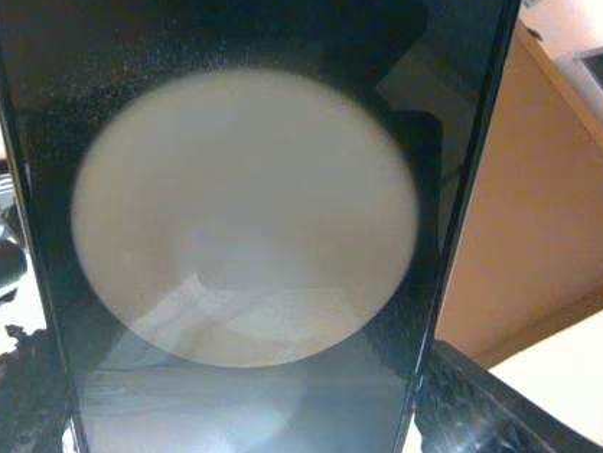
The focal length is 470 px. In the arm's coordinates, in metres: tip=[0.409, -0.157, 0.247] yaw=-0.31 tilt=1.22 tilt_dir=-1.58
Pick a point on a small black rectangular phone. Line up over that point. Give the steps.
Small black rectangular phone: at (244, 78)
Spot straight below the gripper: (245, 362)
Error right in the image ≈ 0.031 m
Error up in the image ≈ 0.027 m
Image right, in the arm's axes = (cos(yaw), sin(yaw)) = (cos(-0.31), sin(-0.31)) = (0.952, -0.305)
Image up, in the arm's axes = (-sin(yaw), cos(yaw)) = (0.305, 0.952)
Move = error right * image right + error up * image up = 0.031 * (0.952, -0.305) + 0.027 * (0.305, 0.952) = (0.038, 0.016) m
Goal = tip + move = (0.409, -0.157) + (0.038, 0.016) = (0.447, -0.141) m
Length of the move = sqrt(0.038^2 + 0.016^2) = 0.041 m
Lined up already (within 0.02 m)? 0.041 >= 0.02, so no
